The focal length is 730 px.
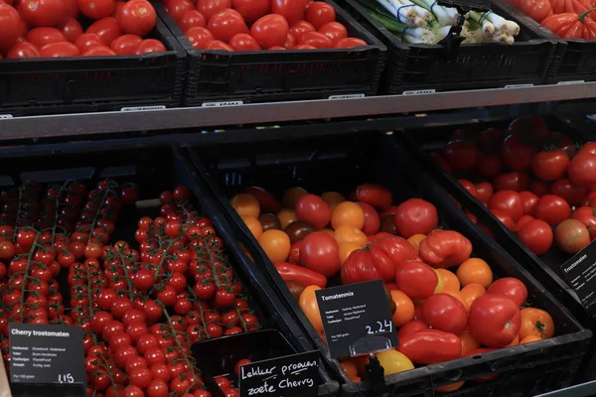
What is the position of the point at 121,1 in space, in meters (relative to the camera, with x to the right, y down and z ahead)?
(-0.51, -0.57, 2.10)

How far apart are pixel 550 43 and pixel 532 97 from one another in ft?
0.58

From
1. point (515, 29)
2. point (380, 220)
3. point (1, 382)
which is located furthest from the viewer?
point (380, 220)

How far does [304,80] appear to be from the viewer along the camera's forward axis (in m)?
2.07

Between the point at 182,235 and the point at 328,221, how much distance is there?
1.80ft

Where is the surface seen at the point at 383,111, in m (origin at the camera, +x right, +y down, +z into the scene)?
(0.25, -0.26, 2.16)

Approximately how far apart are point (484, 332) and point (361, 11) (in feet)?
3.69

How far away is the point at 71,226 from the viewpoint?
2.45m

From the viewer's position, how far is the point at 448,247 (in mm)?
2336

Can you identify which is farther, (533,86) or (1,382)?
(533,86)

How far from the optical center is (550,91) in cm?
236

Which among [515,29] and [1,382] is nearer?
[1,382]

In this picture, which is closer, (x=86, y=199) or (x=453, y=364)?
(x=453, y=364)

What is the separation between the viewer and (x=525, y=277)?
2.27 meters

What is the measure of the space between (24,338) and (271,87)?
0.93 meters

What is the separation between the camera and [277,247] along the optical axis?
2373 mm

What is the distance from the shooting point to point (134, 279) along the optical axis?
7.01 feet

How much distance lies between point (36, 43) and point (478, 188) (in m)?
1.74

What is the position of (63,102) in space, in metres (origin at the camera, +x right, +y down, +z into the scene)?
(-0.57, -0.23, 1.79)

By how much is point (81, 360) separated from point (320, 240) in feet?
3.10

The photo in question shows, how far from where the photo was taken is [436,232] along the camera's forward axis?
7.79 ft

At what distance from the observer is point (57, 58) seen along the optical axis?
68.7 inches

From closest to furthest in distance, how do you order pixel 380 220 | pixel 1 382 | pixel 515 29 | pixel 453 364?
pixel 1 382
pixel 453 364
pixel 515 29
pixel 380 220
